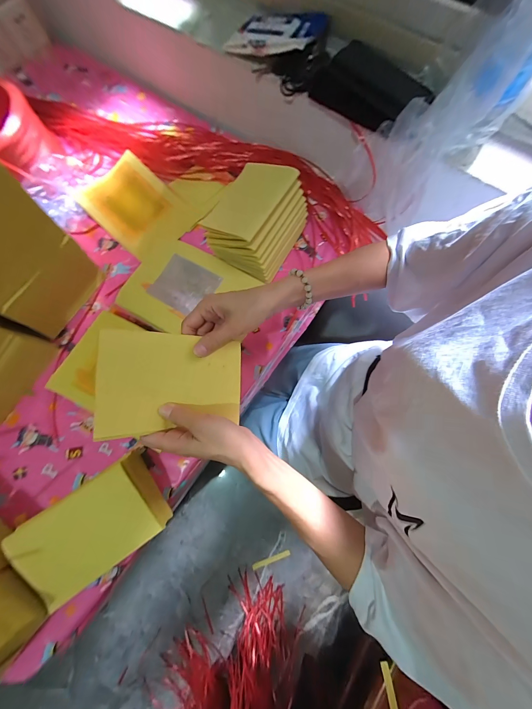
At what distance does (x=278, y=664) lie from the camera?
2.927 feet

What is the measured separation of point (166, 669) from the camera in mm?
908

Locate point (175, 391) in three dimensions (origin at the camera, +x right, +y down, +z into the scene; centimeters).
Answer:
(-10.8, 4.4, 30.5)

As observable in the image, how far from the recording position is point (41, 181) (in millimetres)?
523

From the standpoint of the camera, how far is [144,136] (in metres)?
0.590

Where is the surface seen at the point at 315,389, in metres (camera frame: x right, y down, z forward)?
(0.121, 0.085, 0.622)

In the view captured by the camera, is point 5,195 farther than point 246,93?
No

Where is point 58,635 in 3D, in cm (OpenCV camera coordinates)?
(-29.6, 40.0, 36.5)

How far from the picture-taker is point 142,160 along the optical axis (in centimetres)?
58.8

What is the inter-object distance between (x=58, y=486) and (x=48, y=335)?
0.278 m

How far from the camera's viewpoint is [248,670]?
0.851m

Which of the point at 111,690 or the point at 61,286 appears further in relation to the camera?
the point at 111,690

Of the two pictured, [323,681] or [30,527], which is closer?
[30,527]

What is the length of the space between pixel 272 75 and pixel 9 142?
1.676ft

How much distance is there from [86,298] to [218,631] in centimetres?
126.0

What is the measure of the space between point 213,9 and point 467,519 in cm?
98.6

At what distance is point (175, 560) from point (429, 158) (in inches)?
56.09

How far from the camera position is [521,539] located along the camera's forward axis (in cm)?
15.4

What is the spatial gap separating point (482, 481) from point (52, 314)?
0.664 meters

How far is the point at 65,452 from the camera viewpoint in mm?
433

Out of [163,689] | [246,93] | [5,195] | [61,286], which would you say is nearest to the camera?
[5,195]

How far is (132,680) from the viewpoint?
927 millimetres

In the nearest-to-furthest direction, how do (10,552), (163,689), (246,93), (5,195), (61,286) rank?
(10,552) → (5,195) → (61,286) → (246,93) → (163,689)
